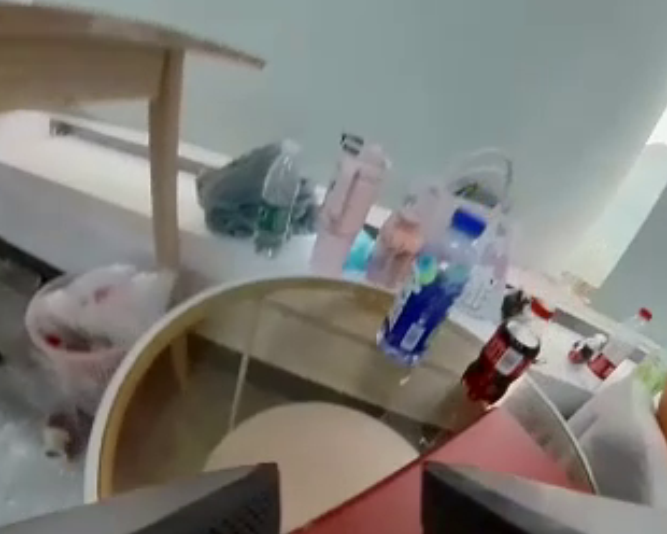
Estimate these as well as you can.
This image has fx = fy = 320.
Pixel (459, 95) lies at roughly 26.4 inches from the camera.
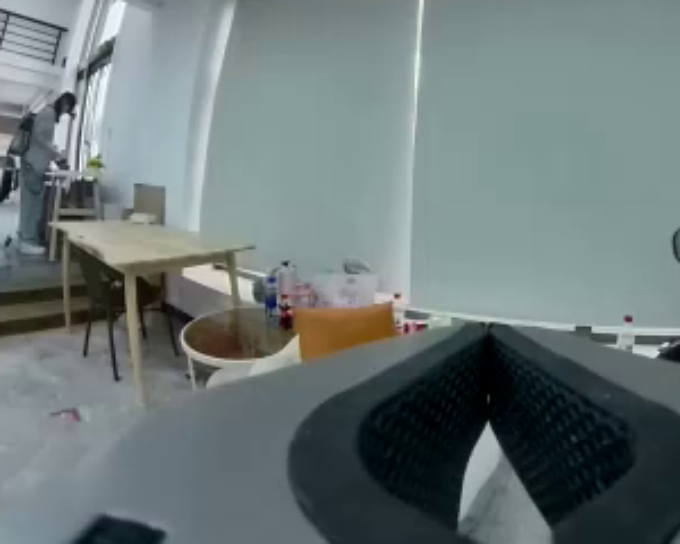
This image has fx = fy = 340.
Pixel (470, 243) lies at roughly 60.5 inches from the camera.
